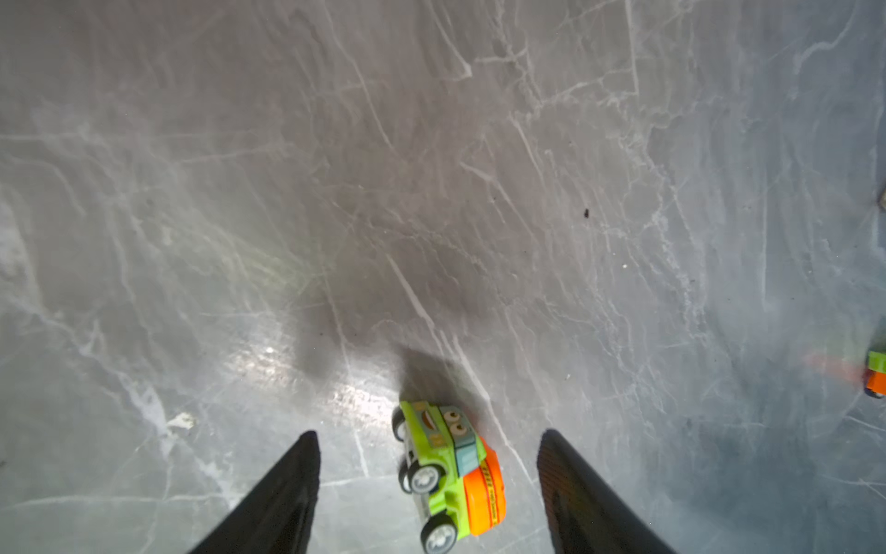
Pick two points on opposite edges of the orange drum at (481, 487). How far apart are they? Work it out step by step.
True span ≈ 1.5 cm
Edges: (465, 490), (503, 484)
Span in pixels = √((503 - 465)² + (490 - 484)²) = 38 px
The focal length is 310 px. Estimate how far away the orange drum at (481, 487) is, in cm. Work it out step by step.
Depth = focal length · true span / span in pixels = 310 · 1.5 / 38 = 12.2 cm
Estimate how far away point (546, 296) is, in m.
0.131
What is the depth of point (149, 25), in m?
0.088
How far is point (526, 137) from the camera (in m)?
0.117
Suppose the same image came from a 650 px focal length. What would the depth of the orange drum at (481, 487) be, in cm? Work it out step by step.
Depth = focal length · true span / span in pixels = 650 · 1.5 / 38 = 25.7 cm
